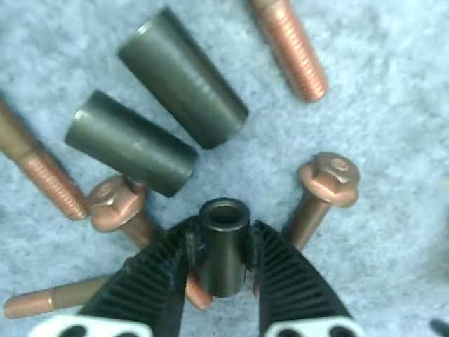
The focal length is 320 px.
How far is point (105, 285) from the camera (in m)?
0.085
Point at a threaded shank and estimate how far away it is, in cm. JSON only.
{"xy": [291, 45], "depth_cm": 8.0}
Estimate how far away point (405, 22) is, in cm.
8.5
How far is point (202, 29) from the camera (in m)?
0.084
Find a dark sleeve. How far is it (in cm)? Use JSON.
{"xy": [224, 256], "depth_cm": 10.8}
